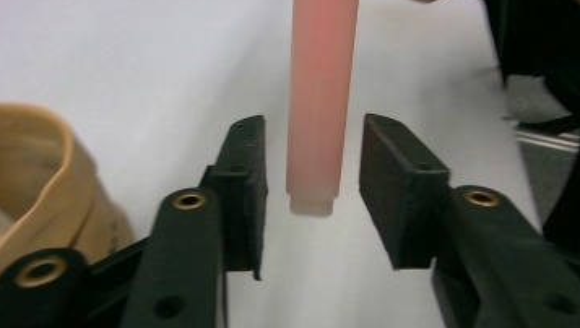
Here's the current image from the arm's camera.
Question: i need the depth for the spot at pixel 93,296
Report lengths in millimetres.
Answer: About 64 millimetres.

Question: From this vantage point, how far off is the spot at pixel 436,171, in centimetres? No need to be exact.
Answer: About 8 centimetres.

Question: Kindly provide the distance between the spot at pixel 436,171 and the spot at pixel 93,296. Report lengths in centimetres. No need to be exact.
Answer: About 7 centimetres.

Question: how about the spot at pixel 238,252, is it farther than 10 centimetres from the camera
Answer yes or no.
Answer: No.

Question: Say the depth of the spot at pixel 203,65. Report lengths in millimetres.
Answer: About 280 millimetres.

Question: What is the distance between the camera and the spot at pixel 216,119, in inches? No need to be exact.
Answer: About 9 inches.

